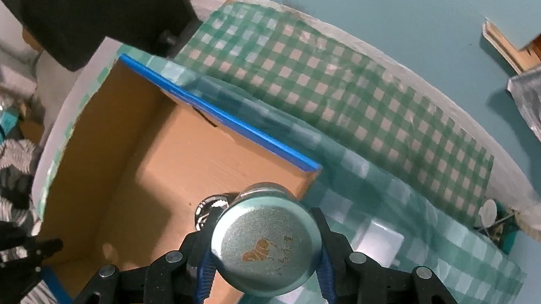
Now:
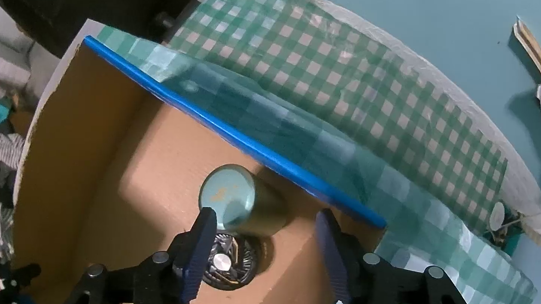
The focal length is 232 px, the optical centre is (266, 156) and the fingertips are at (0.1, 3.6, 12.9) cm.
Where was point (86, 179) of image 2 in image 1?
[112, 169]
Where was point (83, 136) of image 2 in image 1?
[113, 132]
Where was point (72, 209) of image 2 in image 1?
[98, 194]
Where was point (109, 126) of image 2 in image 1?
[133, 125]
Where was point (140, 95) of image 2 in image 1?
[159, 101]
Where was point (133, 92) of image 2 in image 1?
[152, 98]
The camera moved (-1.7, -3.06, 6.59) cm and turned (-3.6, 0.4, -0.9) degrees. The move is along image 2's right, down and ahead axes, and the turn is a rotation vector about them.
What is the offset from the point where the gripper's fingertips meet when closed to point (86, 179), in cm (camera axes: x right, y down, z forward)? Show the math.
Match in image 1: (112, 169)
Lens distortion: too large to triangulate
Depth ≈ 18.6 cm
Right of the camera ≈ -18.6 cm
Down from the camera ≈ 2.4 cm
Offset = (right, down, depth) − fingertips = (-18.6, 2.4, 18.6) − (0.1, 3.6, 12.9) = (-18.7, -1.2, 5.7) cm
Is that point where the fingertips would close? no
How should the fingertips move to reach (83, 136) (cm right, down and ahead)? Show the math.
Match in image 1: (113, 132)
Lens distortion: too large to triangulate
Depth ≈ 15.9 cm
Right of the camera ≈ -16.4 cm
Down from the camera ≈ -1.7 cm
Offset = (right, down, depth) − fingertips = (-16.4, -1.7, 15.9) − (0.1, 3.6, 12.9) = (-16.5, -5.3, 3.0) cm
Is that point where the fingertips would close? no
